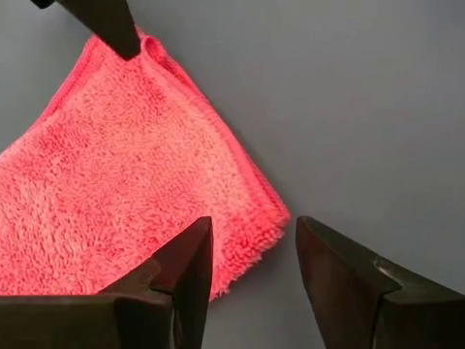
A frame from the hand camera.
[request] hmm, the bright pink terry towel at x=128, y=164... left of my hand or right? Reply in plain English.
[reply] The bright pink terry towel lies to the gripper's left.
